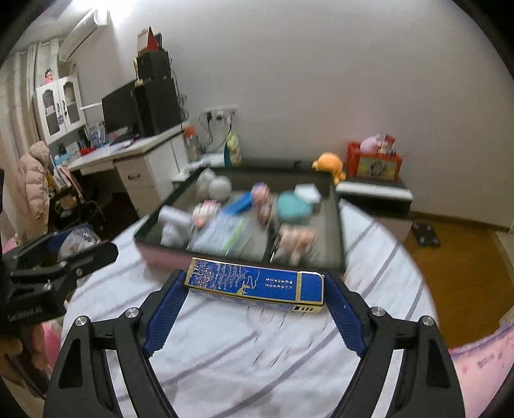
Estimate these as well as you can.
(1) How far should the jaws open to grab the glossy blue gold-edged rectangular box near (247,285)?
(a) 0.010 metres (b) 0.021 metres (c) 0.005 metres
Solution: b
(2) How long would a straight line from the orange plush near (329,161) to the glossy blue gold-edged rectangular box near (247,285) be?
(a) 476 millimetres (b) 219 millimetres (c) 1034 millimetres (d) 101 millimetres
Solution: c
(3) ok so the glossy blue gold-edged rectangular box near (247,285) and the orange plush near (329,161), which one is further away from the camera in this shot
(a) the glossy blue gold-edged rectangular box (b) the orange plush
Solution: b
